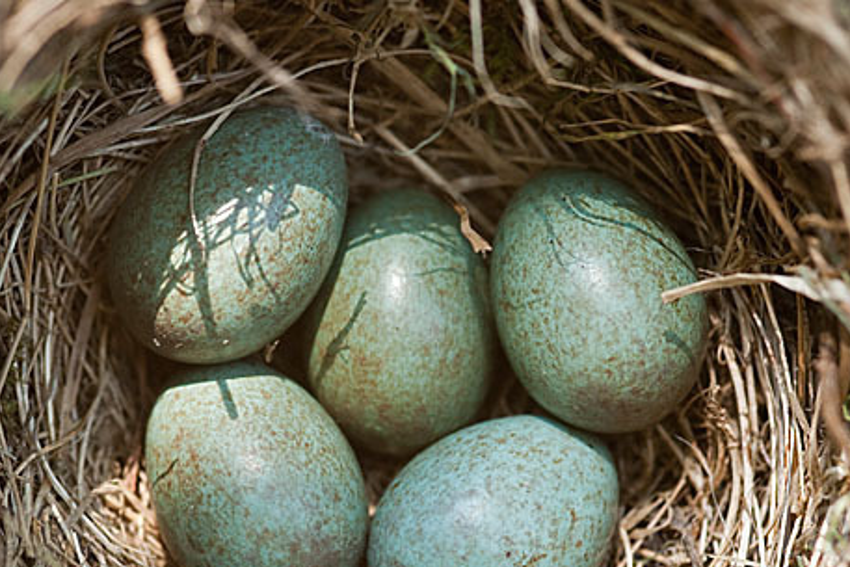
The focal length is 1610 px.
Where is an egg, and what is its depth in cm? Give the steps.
Position in the image: (402, 326)
Edge pixels: (395, 454), (410, 190)
Size in pixels = sqrt((410 - 395)**2 + (454 - 190)**2) = 264 px
Actual size ~ 2.8 cm
Depth = focal length * actual size / size in pixels = 1610 * 2.8 / 264 = 17.1 cm
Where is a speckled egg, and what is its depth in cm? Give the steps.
Position in the image: (596, 302)
Edge pixels: (545, 171), (642, 426)
Size in pixels = sqrt((642 - 545)**2 + (426 - 171)**2) = 273 px
Actual size ~ 2.8 cm
Depth = focal length * actual size / size in pixels = 1610 * 2.8 / 273 = 16.5 cm
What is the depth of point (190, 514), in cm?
16.4
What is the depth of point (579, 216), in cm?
16.5
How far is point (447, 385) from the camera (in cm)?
17.2
